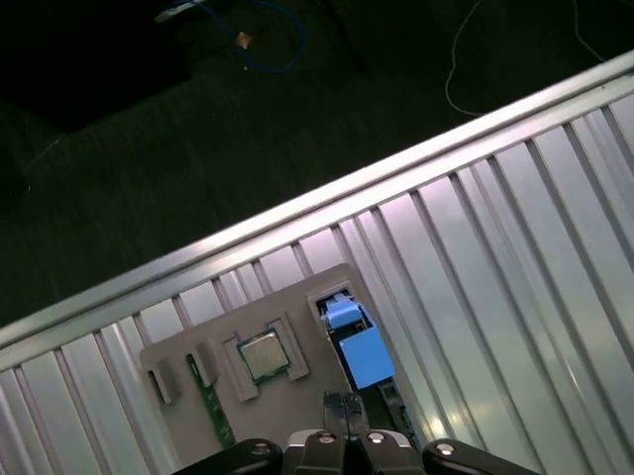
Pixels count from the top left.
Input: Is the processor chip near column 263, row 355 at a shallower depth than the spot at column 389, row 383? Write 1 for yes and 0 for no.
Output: 0
